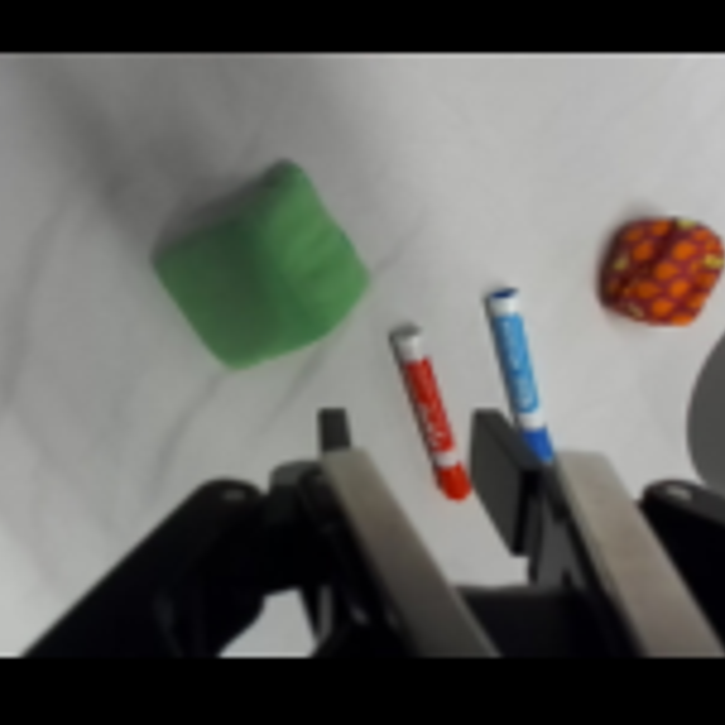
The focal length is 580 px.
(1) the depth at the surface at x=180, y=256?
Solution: Close to 301 millimeters.
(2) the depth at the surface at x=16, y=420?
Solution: Close to 303 millimeters.
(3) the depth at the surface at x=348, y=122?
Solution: Close to 325 millimeters.
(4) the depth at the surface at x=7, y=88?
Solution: Close to 267 millimeters.
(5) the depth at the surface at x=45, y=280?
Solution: Close to 292 millimeters.
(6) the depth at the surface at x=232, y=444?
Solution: Close to 347 millimeters.
